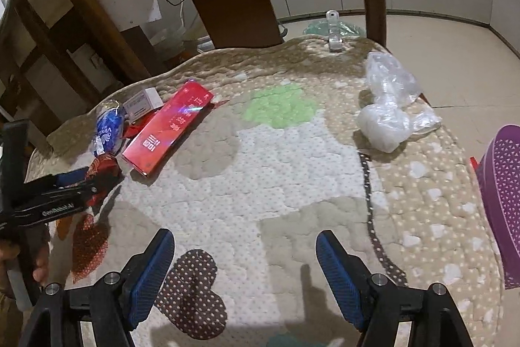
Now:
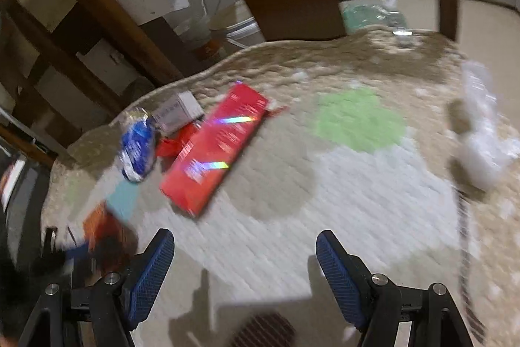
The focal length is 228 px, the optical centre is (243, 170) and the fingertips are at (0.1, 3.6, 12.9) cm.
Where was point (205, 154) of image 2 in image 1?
[160, 132]
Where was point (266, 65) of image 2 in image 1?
[215, 68]
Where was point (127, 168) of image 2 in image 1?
[99, 150]
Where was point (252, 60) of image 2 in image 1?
[204, 64]
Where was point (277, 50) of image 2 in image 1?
[224, 56]
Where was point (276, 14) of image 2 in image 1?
[225, 26]
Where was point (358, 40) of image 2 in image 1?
[292, 47]
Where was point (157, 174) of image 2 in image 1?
[123, 153]
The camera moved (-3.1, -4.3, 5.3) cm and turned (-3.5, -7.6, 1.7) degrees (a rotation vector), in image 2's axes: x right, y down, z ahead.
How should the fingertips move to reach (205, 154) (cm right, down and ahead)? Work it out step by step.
Same point in image 1: (160, 132)
Lens distortion: too large to triangulate
Depth by eye ≈ 20.0 cm
Right of the camera = (x - centre x) * depth / focal length = (205 - 243) * 20.0 / 228 = -3.3 cm
Down from the camera = (y - centre y) * depth / focal length = (154 - 170) * 20.0 / 228 = -1.4 cm
From the fingertips = (right, down, depth) - fingertips = (-3.3, -1.4, 20.0) - (0.1, 3.6, 12.9) = (-3.4, -5.0, 7.1) cm
Would the fingertips close on that exact spot? no
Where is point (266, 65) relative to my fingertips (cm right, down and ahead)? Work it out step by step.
Same point in image 1: (215, 68)
Lens distortion: too large to triangulate
Depth by eye ≈ 23.9 cm
Right of the camera ≈ 2.6 cm
Down from the camera ≈ -12.0 cm
From the fingertips = (right, down, depth) - fingertips = (2.6, -12.0, 23.9) - (0.1, 3.6, 12.9) = (2.5, -15.6, 11.0) cm
Would the fingertips close on that exact spot? no
